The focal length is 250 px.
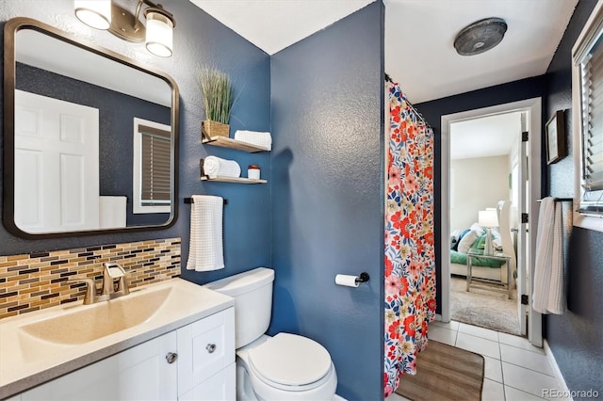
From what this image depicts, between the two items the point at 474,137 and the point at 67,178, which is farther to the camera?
the point at 474,137

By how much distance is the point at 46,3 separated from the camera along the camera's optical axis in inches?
38.5

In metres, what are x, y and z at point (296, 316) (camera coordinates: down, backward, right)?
(0.79, -1.72, -0.04)

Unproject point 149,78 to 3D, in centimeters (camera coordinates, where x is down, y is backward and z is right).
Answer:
(-61, -126, -76)

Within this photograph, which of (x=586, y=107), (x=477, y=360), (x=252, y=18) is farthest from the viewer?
(x=477, y=360)

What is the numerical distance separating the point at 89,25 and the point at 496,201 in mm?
7187

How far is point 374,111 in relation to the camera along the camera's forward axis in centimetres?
142

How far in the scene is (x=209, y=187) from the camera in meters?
1.51

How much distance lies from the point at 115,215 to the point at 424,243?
226cm

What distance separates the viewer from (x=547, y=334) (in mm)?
2135

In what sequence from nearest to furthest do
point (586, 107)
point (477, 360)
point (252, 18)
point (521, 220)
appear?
point (586, 107) < point (252, 18) < point (477, 360) < point (521, 220)

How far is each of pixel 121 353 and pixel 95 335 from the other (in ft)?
1.11

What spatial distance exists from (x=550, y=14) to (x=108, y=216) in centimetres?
263

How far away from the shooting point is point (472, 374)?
73.1 inches

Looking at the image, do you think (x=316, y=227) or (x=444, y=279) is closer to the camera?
(x=316, y=227)

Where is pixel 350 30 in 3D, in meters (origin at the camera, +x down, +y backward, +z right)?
(-1.01, -1.50, 0.29)

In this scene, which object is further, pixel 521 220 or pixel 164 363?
pixel 521 220

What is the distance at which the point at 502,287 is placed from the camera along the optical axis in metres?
3.67

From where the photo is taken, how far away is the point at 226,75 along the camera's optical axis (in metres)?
1.60

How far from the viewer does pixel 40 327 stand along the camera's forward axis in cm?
87

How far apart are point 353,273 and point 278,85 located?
55.6 inches

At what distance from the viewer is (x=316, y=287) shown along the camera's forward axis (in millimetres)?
1640

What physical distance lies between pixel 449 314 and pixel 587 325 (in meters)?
1.46
